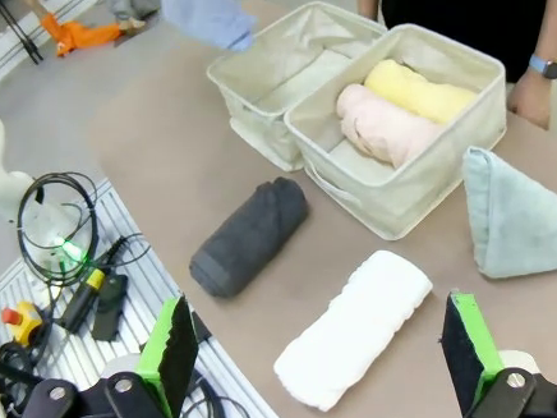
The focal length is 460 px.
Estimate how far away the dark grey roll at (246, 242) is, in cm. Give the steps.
True span: about 20.7 cm
Edge pixels: (202, 287), (300, 187)
Span in the image = sqrt((300 - 202)^2 + (287 - 187)^2) = 140 px
Distance = focal length * true span / span in the image = 460 * 20.7 / 140 = 68.0 cm
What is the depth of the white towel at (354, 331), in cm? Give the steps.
True span: about 8.3 cm
Edge pixels: (328, 308), (379, 353)
Span in the image = sqrt((379 - 328)^2 + (353 - 308)^2) = 68 px
Distance = focal length * true span / span in the image = 460 * 8.3 / 68 = 56.1 cm
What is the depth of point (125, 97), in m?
1.082
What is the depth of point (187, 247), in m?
0.756
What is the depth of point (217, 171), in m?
0.841
